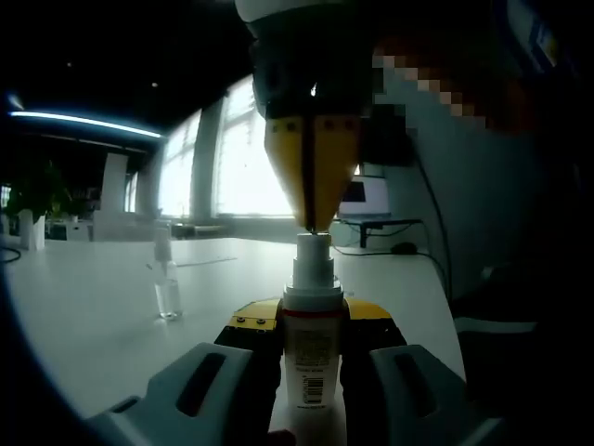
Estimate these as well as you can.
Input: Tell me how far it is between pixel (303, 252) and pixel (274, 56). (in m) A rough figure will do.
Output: roughly 0.10 metres
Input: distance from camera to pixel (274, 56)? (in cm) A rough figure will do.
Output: Its depth is about 8 centimetres.
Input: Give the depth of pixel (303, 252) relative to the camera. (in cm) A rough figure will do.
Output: The depth is 9 centimetres.
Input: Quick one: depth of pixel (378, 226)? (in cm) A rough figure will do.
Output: It's roughly 89 centimetres from the lens.
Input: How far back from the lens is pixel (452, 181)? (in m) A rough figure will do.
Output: Roughly 0.95 metres from the viewpoint.
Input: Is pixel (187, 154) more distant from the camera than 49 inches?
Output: yes
